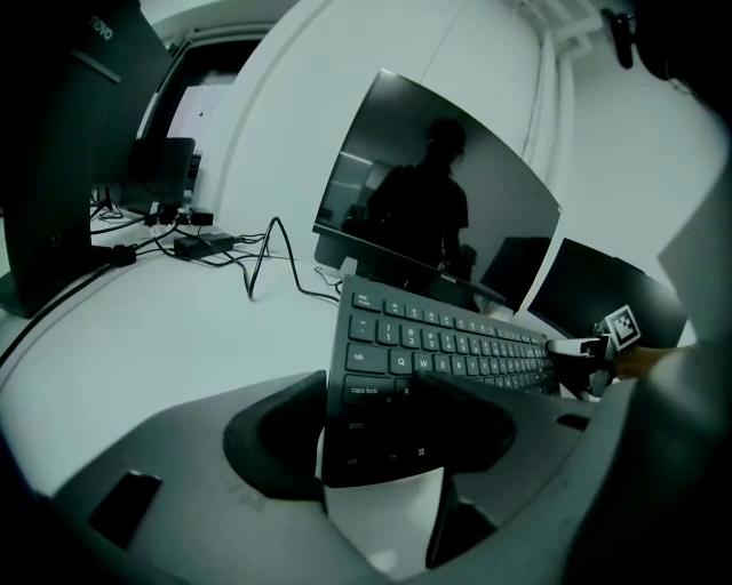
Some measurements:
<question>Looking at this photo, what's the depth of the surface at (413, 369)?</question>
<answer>Approximately 9.3 centimeters</answer>
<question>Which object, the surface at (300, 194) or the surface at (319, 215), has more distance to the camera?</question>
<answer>The surface at (300, 194)</answer>
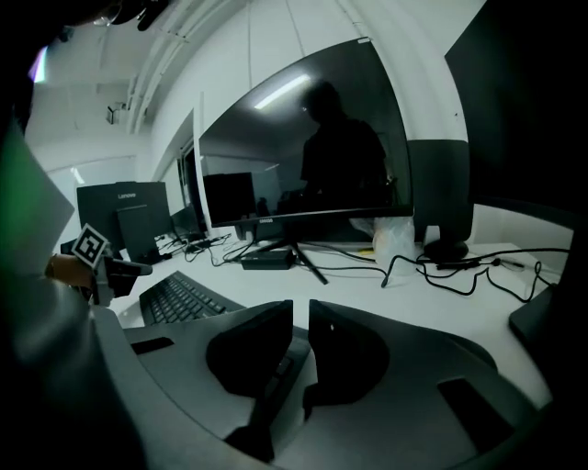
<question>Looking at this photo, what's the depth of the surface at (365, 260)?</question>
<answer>Approximately 27.7 centimeters</answer>
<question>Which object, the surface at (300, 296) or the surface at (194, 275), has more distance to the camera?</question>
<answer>The surface at (194, 275)</answer>
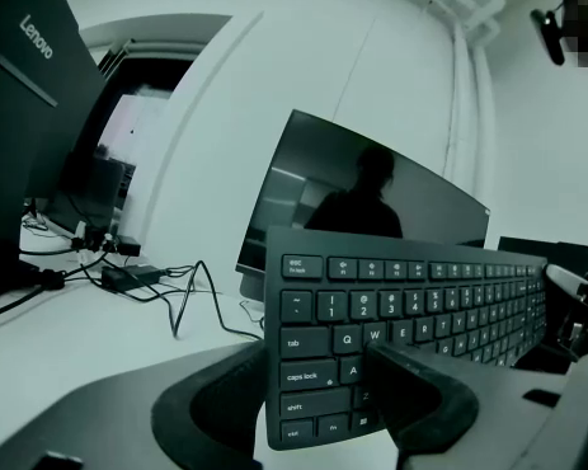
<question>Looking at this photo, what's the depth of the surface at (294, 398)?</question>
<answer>Approximately 7.3 centimeters</answer>
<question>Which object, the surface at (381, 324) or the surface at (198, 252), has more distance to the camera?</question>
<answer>The surface at (198, 252)</answer>
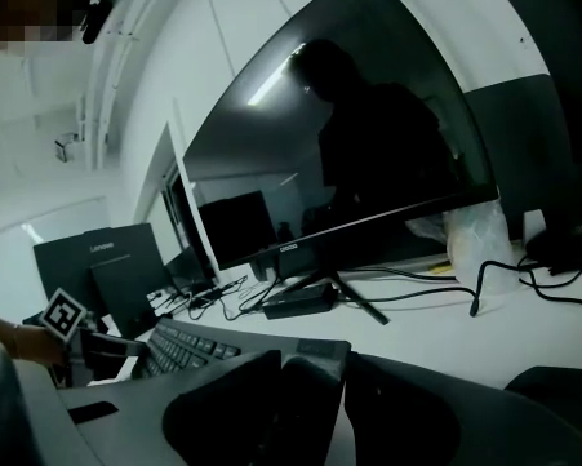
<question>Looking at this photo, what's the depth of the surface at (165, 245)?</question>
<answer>Approximately 199.2 centimeters</answer>
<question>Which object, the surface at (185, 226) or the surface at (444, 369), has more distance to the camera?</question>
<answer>The surface at (185, 226)</answer>
